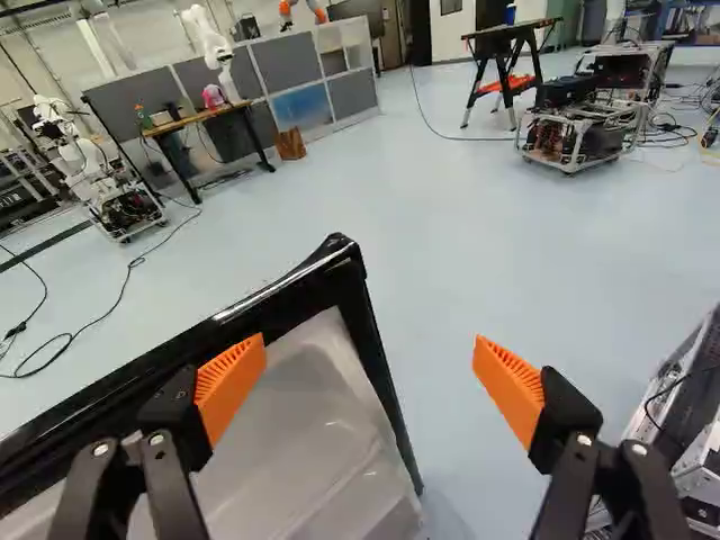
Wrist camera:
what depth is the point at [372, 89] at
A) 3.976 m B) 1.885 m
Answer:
A) 3.976 m
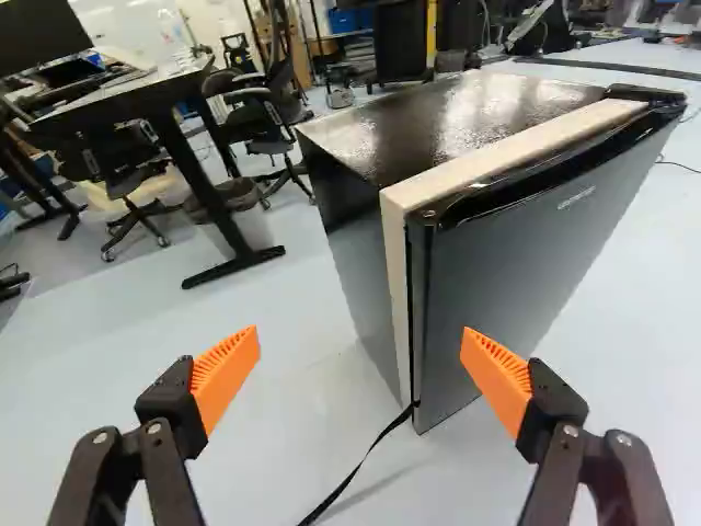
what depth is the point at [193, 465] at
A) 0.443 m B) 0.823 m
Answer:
B) 0.823 m
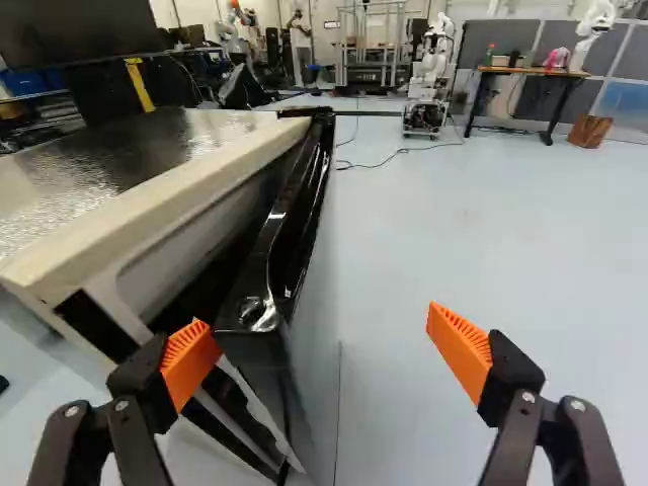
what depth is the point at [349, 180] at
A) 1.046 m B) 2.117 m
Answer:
B) 2.117 m
